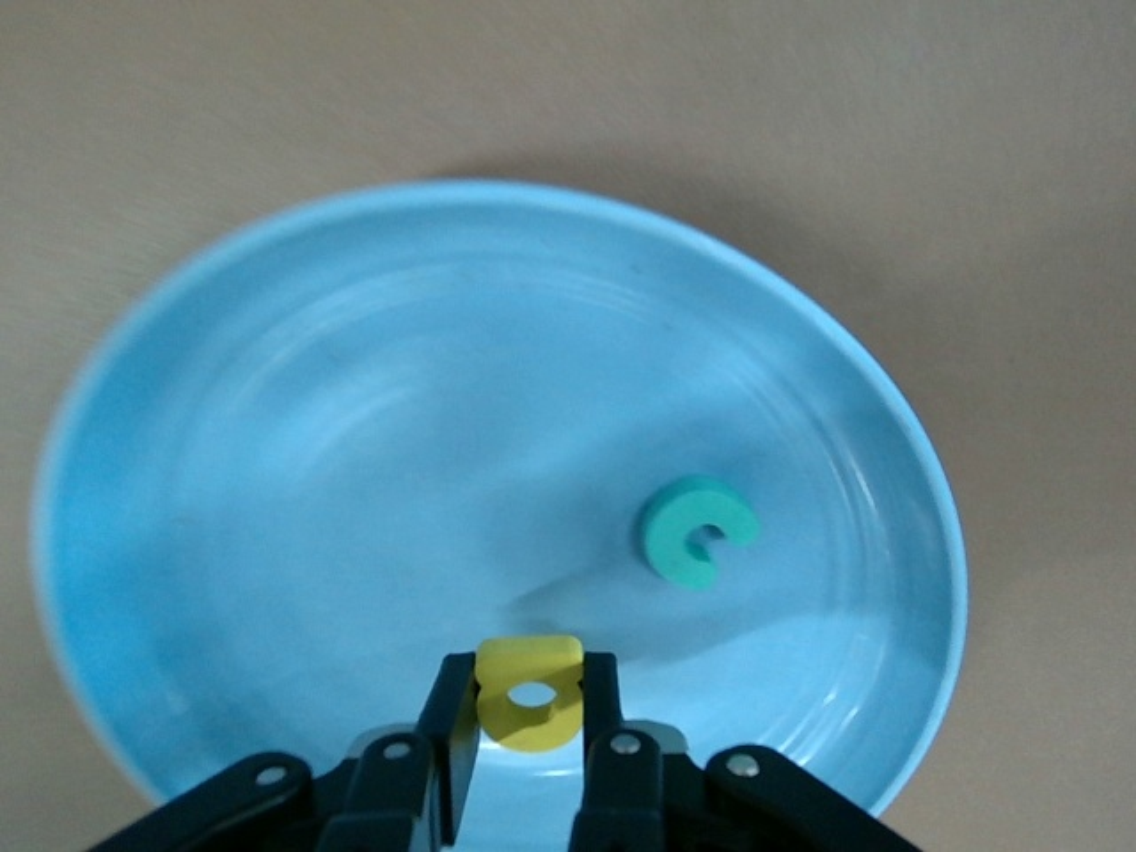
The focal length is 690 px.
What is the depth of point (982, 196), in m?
0.133
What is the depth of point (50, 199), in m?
0.140
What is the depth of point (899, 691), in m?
0.158
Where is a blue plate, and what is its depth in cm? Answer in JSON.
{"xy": [320, 409], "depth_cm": 14.8}
